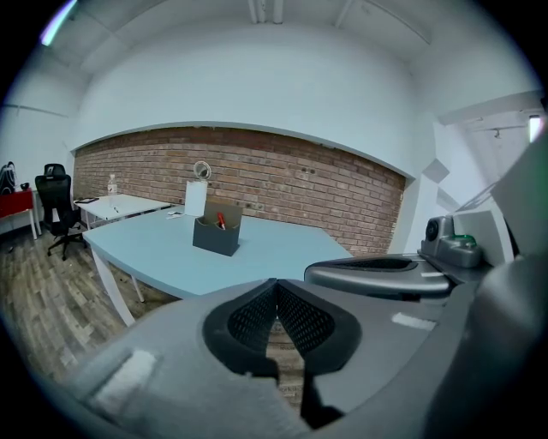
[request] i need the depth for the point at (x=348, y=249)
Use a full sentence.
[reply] The photo places the point at (x=348, y=249) at a depth of 42.3 inches.
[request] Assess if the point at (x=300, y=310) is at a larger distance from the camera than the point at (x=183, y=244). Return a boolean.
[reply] false
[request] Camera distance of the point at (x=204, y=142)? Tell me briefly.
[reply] The camera depth at the point at (x=204, y=142) is 34.3 inches.
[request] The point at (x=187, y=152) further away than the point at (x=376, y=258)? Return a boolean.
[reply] true
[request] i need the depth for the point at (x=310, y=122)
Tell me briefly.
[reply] The depth of the point at (x=310, y=122) is 29.4 inches.
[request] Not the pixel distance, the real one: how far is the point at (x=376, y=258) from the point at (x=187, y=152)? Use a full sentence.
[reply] The actual distance between the point at (x=376, y=258) and the point at (x=187, y=152) is close to 50.1 inches.
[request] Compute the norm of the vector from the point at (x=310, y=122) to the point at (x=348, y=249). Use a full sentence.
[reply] The actual distance between the point at (x=310, y=122) and the point at (x=348, y=249) is close to 43.0 inches.
